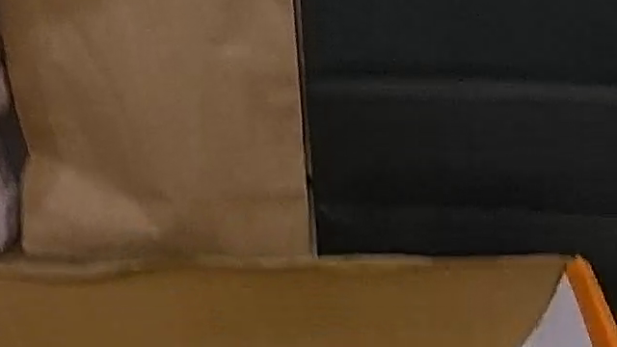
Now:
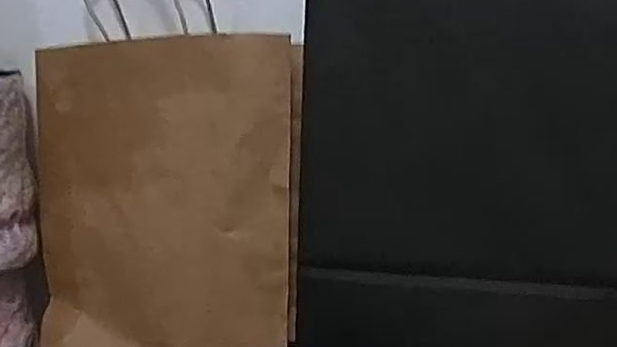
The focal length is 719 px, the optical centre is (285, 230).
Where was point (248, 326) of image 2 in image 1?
[256, 160]
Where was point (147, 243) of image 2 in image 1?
[125, 74]
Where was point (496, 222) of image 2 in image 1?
[559, 7]
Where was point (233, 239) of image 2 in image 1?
[228, 57]
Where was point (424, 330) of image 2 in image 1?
[475, 152]
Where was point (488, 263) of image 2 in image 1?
[552, 62]
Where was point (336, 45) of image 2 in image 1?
out of view
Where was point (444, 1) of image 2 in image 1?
out of view
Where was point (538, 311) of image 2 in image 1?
out of view
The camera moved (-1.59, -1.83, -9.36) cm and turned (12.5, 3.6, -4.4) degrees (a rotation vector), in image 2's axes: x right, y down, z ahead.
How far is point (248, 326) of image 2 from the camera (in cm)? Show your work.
In image 1: (256, 160)
Lens distortion: small
Corrected for the turn = (256, 160) rotated by (-12.5, -3.6, 4.4) degrees = (210, 314)
Shift in x = 210 - 248 = -38 px
Pixels from centre = 210 - 285 = -75 px
Depth = (focal length * move right - pixels from centre * move ahead) / shift = (719 * (-1.59) - (-75) * (-9.36)) / (-38) = (-1143.21 - 702) / (-38) = -1845.21 / (-38) = 48.6 cm
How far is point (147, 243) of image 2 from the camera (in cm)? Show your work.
In image 1: (125, 74)
Lens distortion: small
Corrected for the turn = (125, 74) rotated by (-12.5, -3.6, 4.4) degrees = (88, 219)
Shift in x = 88 - 147 = -59 px
Pixels from centre = 88 - 285 = -197 px
Depth = (focal length * move right - pixels from centre * move ahead) / shift = (719 * (-1.59) - (-197) * (-9.36)) / (-59) = (-1143.21 - 1843.92) / (-59) = -2987.13 / (-59) = 50.6 cm
